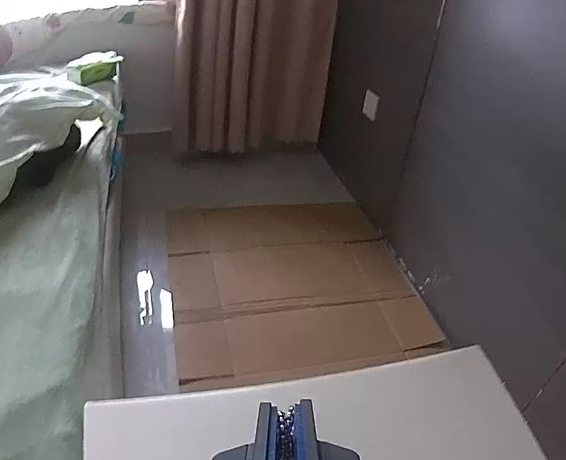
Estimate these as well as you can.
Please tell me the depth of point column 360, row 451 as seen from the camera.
14.1 in
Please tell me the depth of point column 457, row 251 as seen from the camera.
41.3 in
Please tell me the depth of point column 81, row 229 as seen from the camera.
24.2 in
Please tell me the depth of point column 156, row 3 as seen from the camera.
56.9 in
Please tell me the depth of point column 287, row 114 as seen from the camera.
69.2 in
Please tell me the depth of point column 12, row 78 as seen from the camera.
33.2 in
